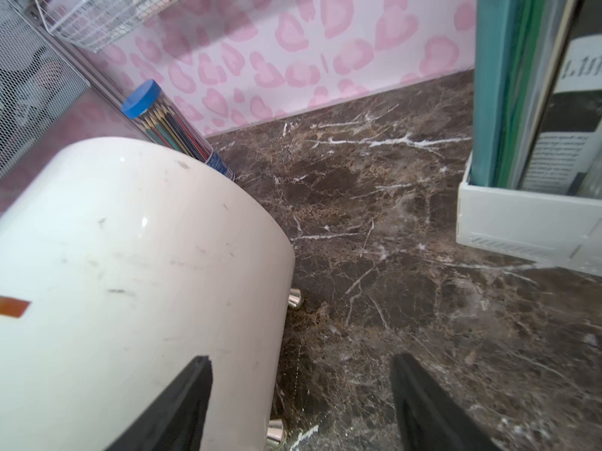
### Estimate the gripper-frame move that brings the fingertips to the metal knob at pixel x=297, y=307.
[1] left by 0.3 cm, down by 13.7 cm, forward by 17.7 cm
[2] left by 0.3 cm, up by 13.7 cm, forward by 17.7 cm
1

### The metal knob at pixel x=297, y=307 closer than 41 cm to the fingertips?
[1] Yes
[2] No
1

